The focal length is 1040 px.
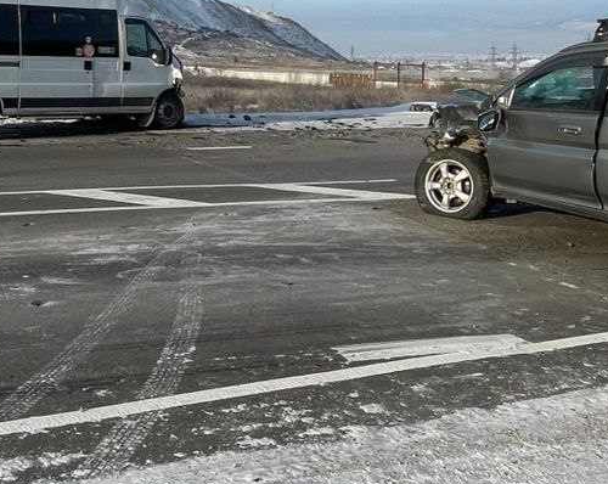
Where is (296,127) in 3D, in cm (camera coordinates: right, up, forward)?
(-16, 228, 2053)

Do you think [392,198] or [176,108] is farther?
[176,108]

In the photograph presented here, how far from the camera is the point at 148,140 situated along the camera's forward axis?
57.5 ft

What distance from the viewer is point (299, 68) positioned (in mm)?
67414

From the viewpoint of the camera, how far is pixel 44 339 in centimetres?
556

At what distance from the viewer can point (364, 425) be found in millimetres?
4395

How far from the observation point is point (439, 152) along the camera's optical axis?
9.30m

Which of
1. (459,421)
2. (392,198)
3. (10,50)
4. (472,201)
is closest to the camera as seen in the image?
(459,421)

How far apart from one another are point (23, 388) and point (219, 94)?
76.8ft

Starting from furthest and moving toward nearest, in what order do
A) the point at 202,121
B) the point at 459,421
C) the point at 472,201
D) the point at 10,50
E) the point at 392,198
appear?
1. the point at 202,121
2. the point at 10,50
3. the point at 392,198
4. the point at 472,201
5. the point at 459,421

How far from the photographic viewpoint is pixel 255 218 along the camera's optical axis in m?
9.50

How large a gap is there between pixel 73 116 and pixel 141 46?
6.25ft

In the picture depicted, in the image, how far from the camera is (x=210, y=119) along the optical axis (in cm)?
2166

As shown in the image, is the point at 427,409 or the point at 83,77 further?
the point at 83,77

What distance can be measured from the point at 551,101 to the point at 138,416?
15.9 ft

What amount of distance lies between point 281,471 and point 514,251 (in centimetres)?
451

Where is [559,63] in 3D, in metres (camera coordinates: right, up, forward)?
(1.99, 1.39, 8.05)

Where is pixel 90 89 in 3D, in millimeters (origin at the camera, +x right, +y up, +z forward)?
(-3825, 2736, 18439)

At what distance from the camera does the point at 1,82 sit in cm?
1732

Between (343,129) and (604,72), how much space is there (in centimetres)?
1265

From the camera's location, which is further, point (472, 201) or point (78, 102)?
point (78, 102)

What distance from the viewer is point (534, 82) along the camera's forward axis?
8373mm

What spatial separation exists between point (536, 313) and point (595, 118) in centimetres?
205
